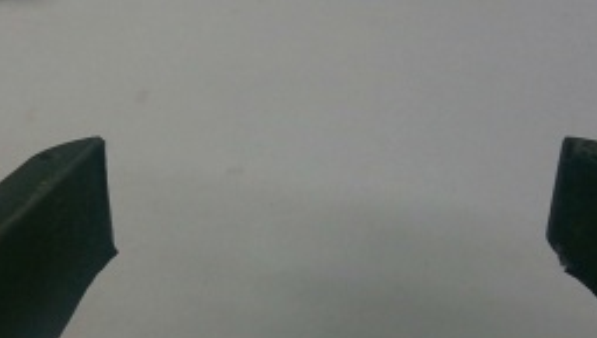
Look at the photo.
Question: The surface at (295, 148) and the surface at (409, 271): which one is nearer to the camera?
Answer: The surface at (409, 271).

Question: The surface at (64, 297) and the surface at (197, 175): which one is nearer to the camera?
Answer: The surface at (64, 297).

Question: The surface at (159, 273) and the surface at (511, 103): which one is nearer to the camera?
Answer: The surface at (159, 273).

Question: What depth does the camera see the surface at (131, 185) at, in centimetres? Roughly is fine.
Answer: 19 cm.

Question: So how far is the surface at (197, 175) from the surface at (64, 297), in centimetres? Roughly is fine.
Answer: 11 cm.

